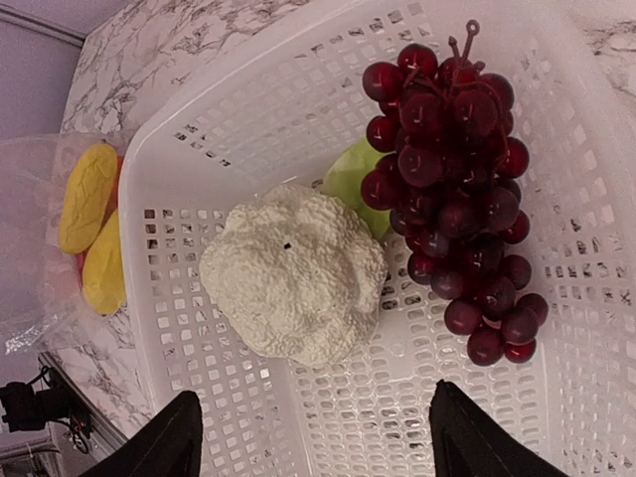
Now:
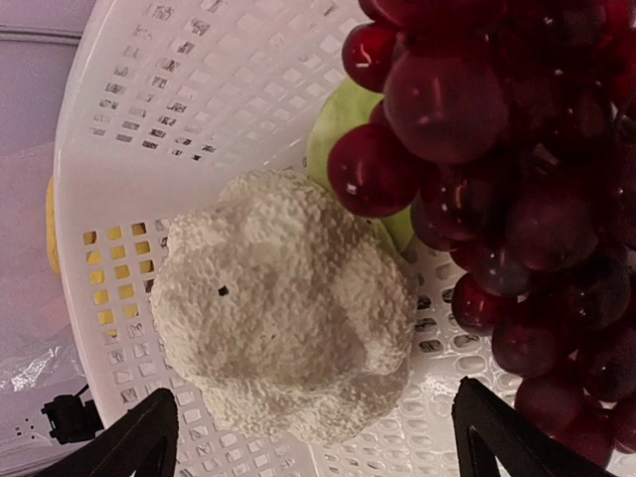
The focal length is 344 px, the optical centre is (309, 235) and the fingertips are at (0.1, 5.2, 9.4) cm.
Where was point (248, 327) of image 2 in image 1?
[301, 266]
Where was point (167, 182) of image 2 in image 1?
[207, 184]
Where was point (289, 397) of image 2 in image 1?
[315, 315]
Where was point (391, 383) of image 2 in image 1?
[368, 319]
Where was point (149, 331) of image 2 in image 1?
[186, 290]
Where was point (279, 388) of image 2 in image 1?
[313, 306]
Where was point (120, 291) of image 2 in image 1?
[168, 258]
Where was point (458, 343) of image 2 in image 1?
[407, 302]
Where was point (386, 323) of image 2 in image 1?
[372, 273]
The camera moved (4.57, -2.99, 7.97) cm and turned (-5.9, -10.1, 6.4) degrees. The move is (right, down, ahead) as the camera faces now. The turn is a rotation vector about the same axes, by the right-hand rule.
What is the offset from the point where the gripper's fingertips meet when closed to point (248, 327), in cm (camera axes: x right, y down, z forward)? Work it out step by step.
In image 1: (301, 266)
Lens distortion: small
Corrected for the turn = (301, 266) rotated by (5.9, 10.1, -6.4) degrees = (363, 228)
Disparity in x = 363 − 248 = 115 px
Pixels from centre = 363 − 309 = 54 px
Depth = (focal length × move right − pixels from centre × move ahead) / disparity = (344 × 4.57 − 54 × 7.97) / 115 = (1572.08 − 430.38) / 115 = 1141.7 / 115 = 9.9 cm
Right of the camera = (x − centre x) × depth / focal length = (248 − 309) × 9.9 / 344 = -1.8 cm
Down from the camera = (y − centre y) × depth / focal length = (327 − 235) × 9.9 / 344 = 2.6 cm
Offset = (right, down, depth) − fingertips = (-1.8, 2.6, 9.9) − (0.1, 5.2, 9.4) = (-1.9, -2.6, 0.5) cm
If I closed now, would that point be between the fingertips? no
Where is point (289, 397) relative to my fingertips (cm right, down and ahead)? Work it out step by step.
In image 1: (315, 315)
Lens distortion: noticeable, but triangulation still works here
Corrected for the turn = (315, 315) rotated by (5.9, 10.1, -6.4) degrees = (383, 275)
Disparity in y = 275 − 397 = -122 px
Pixels from centre = 275 − 235 = 40 px
Depth = (focal length × move down − pixels from centre × move ahead) / disparity = (344 × (-2.99) − 40 × 7.97) / (-122) = (-1028.56 − 318.8) / (-122) = -1347.36 / (-122) = 11.0 cm
Right of the camera ≈ -0.7 cm
Down from the camera ≈ 5.5 cm
Offset = (right, down, depth) − fingertips = (-0.7, 5.5, 11.0) − (0.1, 5.2, 9.4) = (-0.8, 0.3, 1.6) cm
If I closed now, would that point be between the fingertips? maybe
